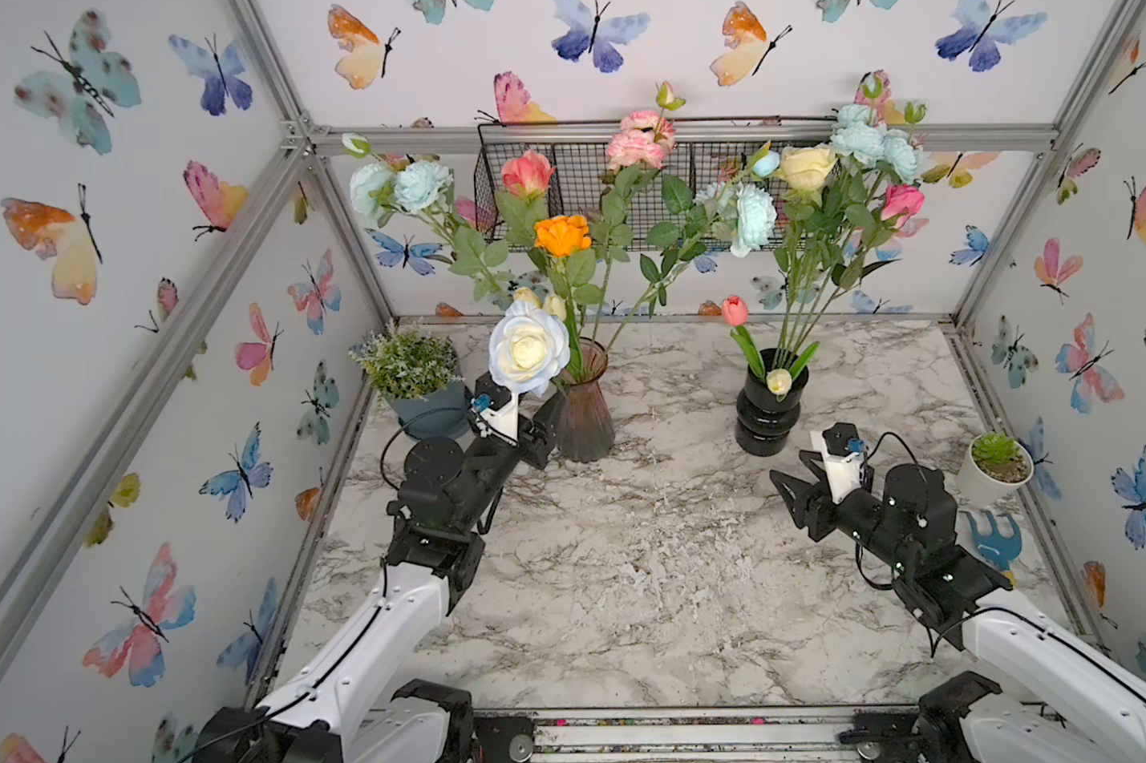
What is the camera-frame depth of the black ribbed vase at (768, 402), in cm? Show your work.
Edge pixels: (739, 392), (796, 411)
Actual span ≈ 9.5 cm
Span in the image = √((796 - 739)² + (411 - 392)²) = 60 px
Focal length ≈ 600 px
Distance = focal length · actual span / span in the image = 600 · 9.5 / 60 = 95.0 cm
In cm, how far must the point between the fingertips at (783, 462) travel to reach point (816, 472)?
4.4
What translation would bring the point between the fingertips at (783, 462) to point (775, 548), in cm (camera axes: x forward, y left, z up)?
12.0, -1.5, -14.9
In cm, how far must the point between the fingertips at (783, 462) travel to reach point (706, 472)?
22.2
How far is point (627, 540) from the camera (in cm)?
93.5
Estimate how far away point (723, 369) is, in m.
1.154
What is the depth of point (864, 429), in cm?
106.5
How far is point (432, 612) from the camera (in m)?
0.559
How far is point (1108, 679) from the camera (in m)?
0.482
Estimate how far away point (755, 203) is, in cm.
65.6
